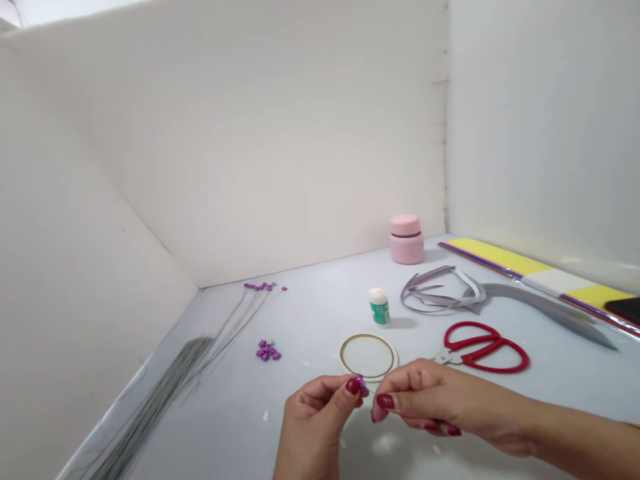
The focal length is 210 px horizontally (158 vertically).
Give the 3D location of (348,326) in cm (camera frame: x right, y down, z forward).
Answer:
(5.3, 21.8, 39.9)

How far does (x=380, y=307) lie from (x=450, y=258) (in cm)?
32.7

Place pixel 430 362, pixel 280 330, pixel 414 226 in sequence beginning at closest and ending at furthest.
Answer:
1. pixel 430 362
2. pixel 280 330
3. pixel 414 226

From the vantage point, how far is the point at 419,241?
0.540m

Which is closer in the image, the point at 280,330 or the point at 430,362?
the point at 430,362

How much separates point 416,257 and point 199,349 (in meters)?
0.563

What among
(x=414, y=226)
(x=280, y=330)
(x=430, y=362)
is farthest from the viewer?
(x=414, y=226)

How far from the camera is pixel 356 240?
44.11 inches

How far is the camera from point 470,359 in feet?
1.005

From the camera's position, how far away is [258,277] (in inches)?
24.50

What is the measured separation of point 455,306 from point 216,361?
45.1 cm

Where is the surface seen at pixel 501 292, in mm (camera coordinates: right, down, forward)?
(342, 132, 418)

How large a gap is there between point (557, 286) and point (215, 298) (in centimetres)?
74.2

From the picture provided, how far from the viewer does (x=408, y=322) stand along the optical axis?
0.383 meters

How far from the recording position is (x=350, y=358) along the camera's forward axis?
33.3 centimetres

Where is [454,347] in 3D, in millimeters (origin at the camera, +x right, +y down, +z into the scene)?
(204, 218, 332)

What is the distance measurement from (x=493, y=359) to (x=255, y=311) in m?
0.432

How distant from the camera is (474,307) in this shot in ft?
1.306

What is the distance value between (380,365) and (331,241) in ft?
2.771

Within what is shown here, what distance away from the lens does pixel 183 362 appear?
14.52 inches

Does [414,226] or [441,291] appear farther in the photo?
[414,226]

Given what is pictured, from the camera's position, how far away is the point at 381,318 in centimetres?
36.7
